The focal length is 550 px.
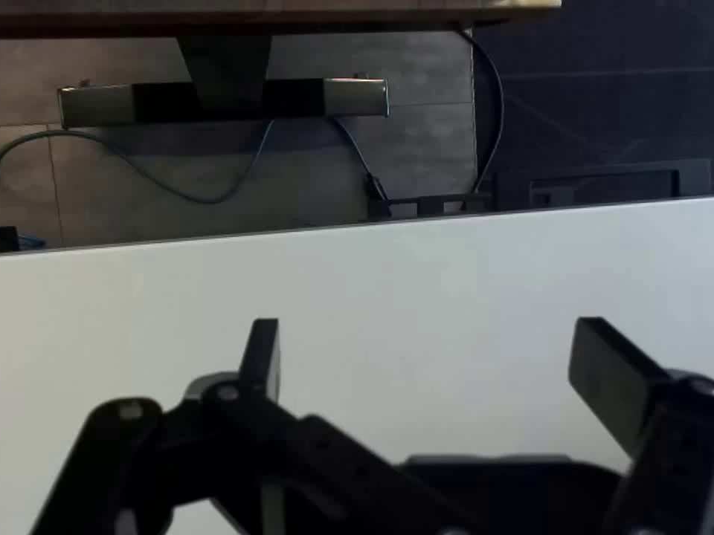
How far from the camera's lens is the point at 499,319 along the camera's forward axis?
387 mm

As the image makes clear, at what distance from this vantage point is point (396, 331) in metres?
0.373

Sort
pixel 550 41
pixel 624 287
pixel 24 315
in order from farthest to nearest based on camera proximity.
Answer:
pixel 550 41 > pixel 624 287 > pixel 24 315

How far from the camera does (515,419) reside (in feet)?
1.302

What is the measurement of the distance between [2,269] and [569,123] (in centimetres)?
128.7

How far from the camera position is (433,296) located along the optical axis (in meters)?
0.376

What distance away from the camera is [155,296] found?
34.0 centimetres

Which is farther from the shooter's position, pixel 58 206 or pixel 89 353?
pixel 58 206

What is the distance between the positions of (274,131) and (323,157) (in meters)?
0.123

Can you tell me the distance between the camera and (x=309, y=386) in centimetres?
36.5

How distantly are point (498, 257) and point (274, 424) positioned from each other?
0.306m

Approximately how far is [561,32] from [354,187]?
0.607 m

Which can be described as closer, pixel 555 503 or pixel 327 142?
pixel 555 503

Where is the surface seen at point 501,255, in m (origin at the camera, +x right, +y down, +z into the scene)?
(0.099, -0.008, 0.383)

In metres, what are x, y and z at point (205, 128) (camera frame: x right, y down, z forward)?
(-0.331, -0.303, 1.176)

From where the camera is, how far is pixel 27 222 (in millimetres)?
1127

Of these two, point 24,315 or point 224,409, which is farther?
point 24,315

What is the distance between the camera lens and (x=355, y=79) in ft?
3.881

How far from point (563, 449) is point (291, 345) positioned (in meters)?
0.215

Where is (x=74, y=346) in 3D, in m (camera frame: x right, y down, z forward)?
(-0.178, 0.050, 0.334)

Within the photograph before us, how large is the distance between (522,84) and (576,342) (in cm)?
126.7

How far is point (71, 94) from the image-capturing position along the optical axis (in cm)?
107.0

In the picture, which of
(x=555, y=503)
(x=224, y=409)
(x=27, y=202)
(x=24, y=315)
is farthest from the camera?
(x=27, y=202)
